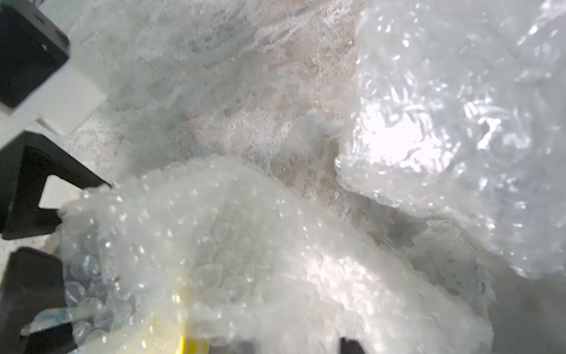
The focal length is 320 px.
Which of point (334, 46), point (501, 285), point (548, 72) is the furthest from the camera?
point (334, 46)

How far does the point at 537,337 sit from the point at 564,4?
117 mm

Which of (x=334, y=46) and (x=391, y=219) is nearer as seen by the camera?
(x=391, y=219)

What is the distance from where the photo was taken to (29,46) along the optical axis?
134 mm

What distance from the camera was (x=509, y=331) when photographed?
0.437ft

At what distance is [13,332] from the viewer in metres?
0.146

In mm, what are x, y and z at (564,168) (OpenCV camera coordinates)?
(71, -2, 80)

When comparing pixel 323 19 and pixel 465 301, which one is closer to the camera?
pixel 465 301

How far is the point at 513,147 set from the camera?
0.081 m

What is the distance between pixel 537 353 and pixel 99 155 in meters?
0.321

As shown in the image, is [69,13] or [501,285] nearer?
[501,285]

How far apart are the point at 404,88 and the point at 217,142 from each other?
16.5cm

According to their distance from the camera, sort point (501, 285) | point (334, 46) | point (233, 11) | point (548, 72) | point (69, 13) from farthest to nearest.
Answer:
point (69, 13)
point (233, 11)
point (334, 46)
point (501, 285)
point (548, 72)

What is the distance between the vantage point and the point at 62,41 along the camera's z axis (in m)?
0.143

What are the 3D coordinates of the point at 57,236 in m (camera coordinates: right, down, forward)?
(-0.110, 0.027, 0.161)

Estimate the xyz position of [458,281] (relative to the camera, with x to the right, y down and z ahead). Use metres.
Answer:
(0.080, 0.044, 0.146)

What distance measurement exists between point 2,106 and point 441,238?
202 mm

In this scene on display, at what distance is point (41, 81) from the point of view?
140mm

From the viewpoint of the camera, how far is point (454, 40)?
3.48 inches

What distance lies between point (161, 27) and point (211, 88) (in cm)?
11.2

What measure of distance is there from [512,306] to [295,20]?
209 mm

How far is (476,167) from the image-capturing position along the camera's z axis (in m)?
0.084

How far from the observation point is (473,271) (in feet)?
0.474
